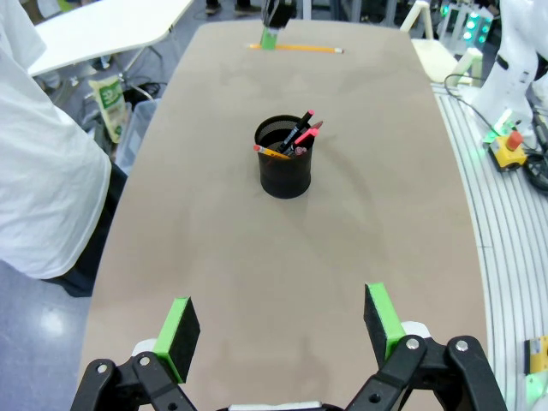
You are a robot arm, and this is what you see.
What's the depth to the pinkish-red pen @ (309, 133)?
The depth is 39.5 cm.
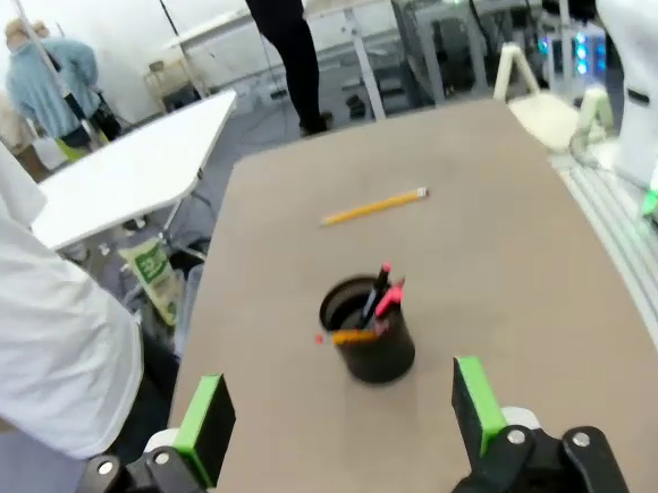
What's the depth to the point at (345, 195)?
The depth is 69.8 cm.
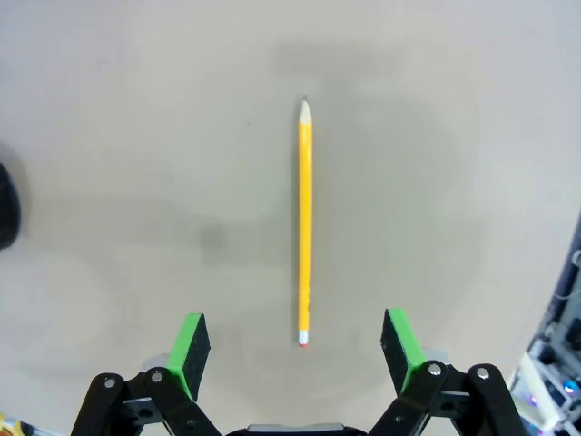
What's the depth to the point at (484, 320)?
The depth is 27.5 cm.
